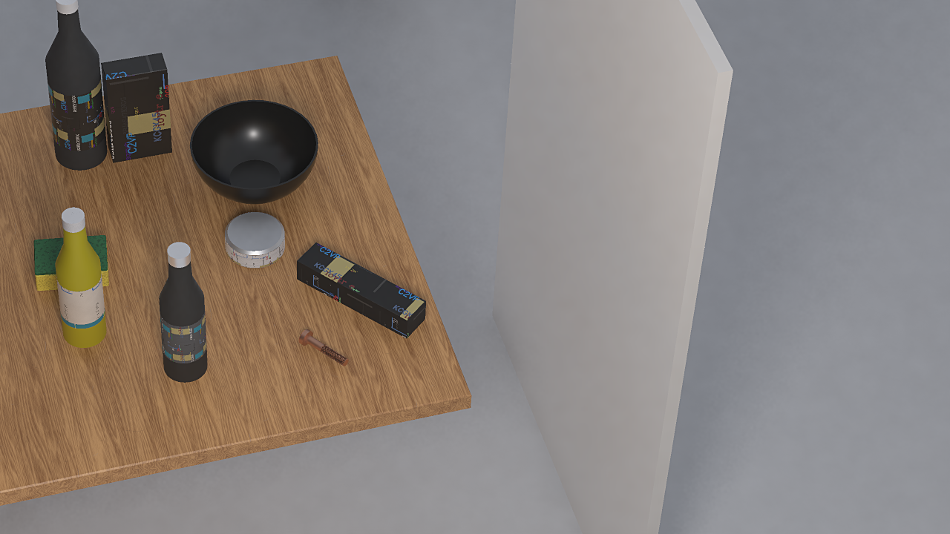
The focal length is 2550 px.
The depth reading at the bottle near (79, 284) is three hundred forty-one centimetres.
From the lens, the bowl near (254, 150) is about three hundred seventy-seven centimetres away.
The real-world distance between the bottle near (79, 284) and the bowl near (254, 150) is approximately forty-six centimetres.
